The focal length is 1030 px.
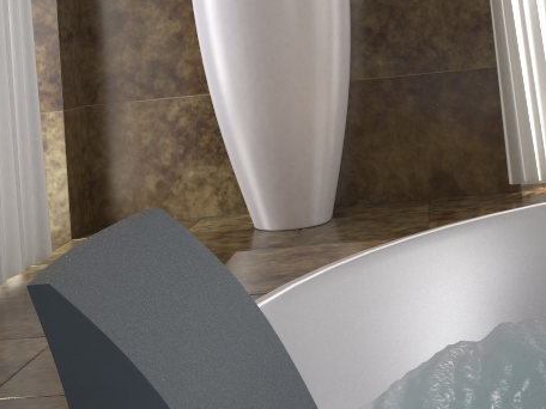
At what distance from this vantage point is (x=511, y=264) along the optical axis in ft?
5.07

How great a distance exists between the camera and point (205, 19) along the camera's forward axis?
278 centimetres

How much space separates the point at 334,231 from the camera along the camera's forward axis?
279cm

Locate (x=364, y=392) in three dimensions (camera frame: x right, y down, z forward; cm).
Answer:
(10, 20, 127)

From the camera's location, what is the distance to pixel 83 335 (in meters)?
0.81

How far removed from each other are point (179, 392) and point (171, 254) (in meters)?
0.22

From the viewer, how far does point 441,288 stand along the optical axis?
146 cm

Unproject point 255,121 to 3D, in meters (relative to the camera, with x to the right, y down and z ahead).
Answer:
(-0.05, -0.21, 2.77)

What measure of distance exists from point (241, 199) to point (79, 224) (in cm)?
47

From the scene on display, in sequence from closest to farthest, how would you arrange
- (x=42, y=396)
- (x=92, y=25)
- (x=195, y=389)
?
(x=195, y=389)
(x=42, y=396)
(x=92, y=25)

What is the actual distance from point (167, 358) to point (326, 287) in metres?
0.47

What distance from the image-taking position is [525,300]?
1521mm

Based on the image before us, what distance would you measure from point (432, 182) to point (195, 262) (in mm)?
2114

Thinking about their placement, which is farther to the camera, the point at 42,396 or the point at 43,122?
the point at 43,122

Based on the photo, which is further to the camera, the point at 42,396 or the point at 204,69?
the point at 204,69

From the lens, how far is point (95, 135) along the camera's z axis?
128 inches

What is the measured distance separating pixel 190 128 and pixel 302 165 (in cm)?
53

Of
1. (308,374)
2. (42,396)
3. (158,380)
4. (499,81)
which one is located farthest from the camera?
(499,81)

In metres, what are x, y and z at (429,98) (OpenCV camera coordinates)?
(0.46, -0.30, 3.09)

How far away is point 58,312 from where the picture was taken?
0.81 meters

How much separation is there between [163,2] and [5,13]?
728 mm

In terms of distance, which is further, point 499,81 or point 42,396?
point 499,81

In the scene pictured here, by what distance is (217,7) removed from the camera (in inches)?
108
